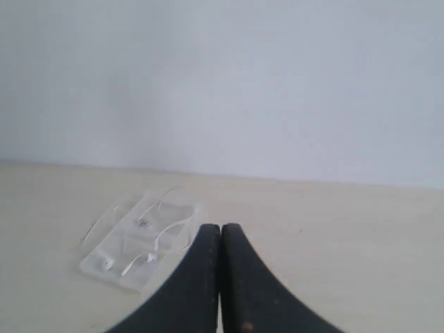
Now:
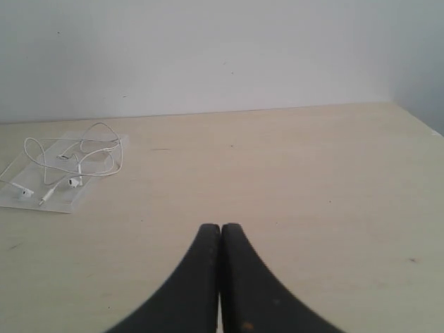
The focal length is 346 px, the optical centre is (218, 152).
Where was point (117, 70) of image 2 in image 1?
[199, 139]
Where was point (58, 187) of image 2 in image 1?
[135, 261]
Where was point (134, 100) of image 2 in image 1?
[211, 166]
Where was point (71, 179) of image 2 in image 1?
[148, 254]
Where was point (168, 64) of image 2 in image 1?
[248, 139]
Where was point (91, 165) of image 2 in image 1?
[166, 238]
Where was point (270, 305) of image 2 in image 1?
on the gripper
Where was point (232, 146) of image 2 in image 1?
[302, 235]
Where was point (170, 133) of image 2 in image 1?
[241, 207]
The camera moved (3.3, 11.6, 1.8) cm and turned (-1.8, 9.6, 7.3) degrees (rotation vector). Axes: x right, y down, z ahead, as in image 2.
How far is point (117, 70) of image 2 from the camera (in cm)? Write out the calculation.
Same point in image 1: (199, 139)
Lens distortion: small
With the camera's turn undone = (199, 139) rotated by (1.8, -9.6, -7.3) degrees = (138, 134)
Parallax in y = 134 - 70 = 64 px
Pixels from centre = 134 - 152 = -18 px
Depth = (focal length * move down - pixels from centre * move ahead) / parallax = (346 * 11.6 - (-18) * 1.8) / 64 = (4013.6 - (-32.4)) / 64 = 4046 / 64 = 63.2 cm
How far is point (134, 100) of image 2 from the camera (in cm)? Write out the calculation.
Same point in image 1: (211, 166)
Lens distortion: small
With the camera's turn undone = (211, 166) rotated by (1.8, -9.6, -7.3) degrees = (154, 160)
Parallax in y = 160 - 100 = 60 px
Pixels from centre = 160 - 152 = 8 px
Depth = (focal length * move down - pixels from centre * move ahead) / parallax = (346 * 11.6 - 8 * 1.8) / 60 = (4013.6 - 14.4) / 60 = 3999.2 / 60 = 66.7 cm
